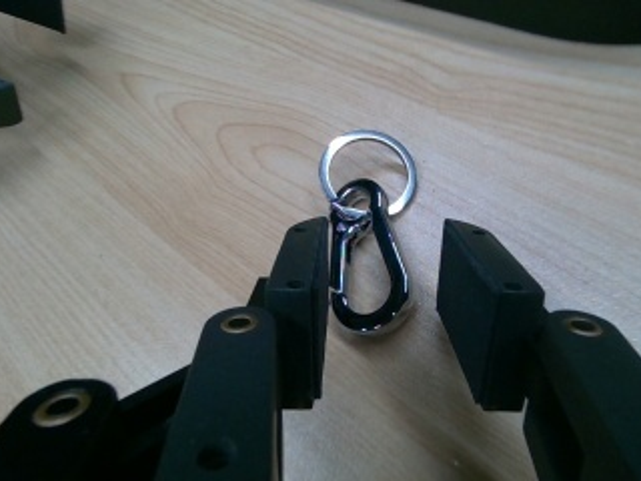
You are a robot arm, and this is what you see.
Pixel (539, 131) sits 0.131 meters from the camera.
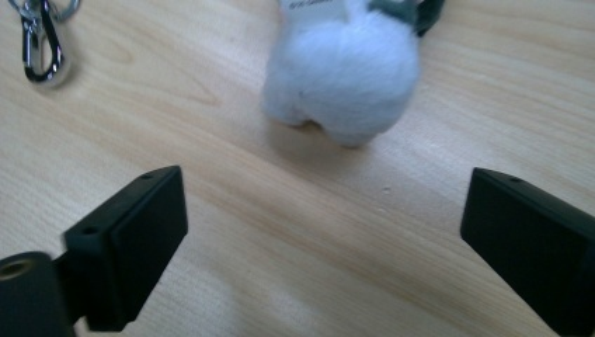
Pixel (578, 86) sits 0.139 meters from the camera.
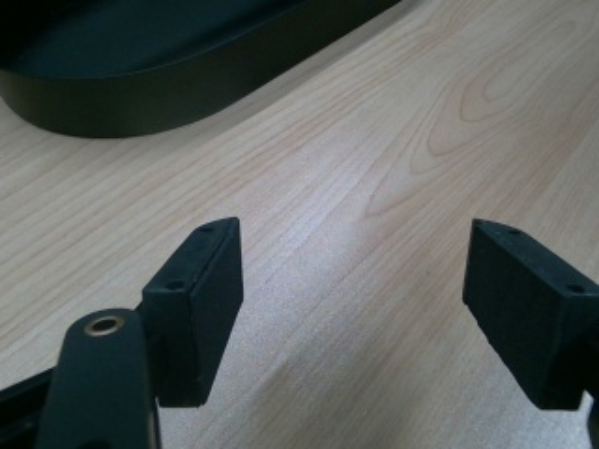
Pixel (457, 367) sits 0.120 meters from the camera.
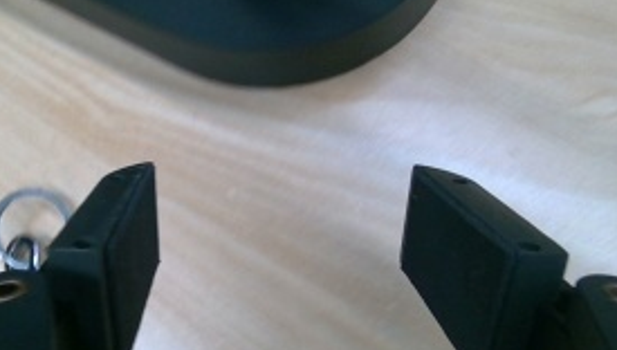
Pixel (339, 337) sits 0.164 meters from the camera.
